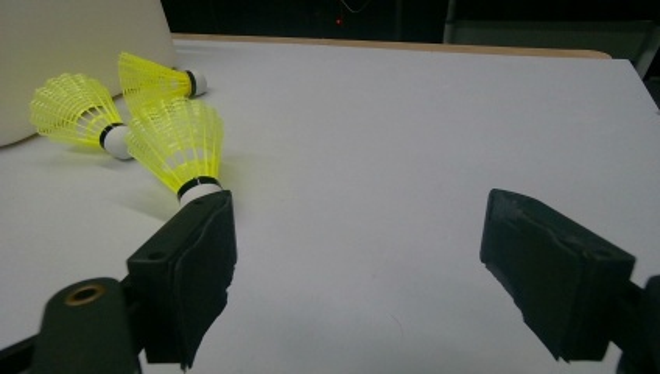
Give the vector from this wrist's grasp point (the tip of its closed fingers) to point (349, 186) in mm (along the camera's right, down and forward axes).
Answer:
(5, -7, 116)

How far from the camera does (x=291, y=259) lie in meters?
0.183

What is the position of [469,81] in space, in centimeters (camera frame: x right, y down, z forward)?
(14.2, -10.7, 34.3)

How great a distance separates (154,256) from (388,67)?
1.236 ft

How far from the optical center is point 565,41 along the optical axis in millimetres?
1281

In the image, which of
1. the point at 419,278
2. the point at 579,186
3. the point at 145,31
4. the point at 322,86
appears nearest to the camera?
the point at 419,278

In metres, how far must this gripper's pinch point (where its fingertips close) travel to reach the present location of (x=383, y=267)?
0.074

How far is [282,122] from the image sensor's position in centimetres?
30.9

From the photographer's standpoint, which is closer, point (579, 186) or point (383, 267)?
point (383, 267)

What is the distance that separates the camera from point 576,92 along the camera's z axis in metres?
0.306

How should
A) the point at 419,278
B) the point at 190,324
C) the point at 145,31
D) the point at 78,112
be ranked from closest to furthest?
the point at 190,324, the point at 419,278, the point at 78,112, the point at 145,31

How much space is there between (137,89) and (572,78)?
1.397 feet

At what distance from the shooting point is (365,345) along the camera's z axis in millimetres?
143

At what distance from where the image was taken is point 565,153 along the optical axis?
9.33 inches

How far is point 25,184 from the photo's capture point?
0.863 ft

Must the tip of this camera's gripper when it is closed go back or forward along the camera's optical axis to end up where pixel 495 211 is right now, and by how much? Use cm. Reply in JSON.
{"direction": "back", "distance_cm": 2.2}

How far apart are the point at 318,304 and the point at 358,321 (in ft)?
0.069

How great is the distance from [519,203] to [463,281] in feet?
0.303

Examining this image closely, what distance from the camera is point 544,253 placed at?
0.238 feet

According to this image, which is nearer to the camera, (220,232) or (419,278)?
(220,232)

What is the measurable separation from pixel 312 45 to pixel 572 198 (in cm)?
39.3

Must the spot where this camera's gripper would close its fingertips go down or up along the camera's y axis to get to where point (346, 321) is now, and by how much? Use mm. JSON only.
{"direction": "down", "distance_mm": 54}

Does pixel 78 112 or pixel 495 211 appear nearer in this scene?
pixel 495 211

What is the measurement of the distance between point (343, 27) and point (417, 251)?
1855 mm

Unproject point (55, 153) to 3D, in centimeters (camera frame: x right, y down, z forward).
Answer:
(-24.5, -3.0, 30.0)

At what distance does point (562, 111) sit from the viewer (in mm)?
282

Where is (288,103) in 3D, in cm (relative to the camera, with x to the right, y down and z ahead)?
(-4.1, -8.3, 33.8)
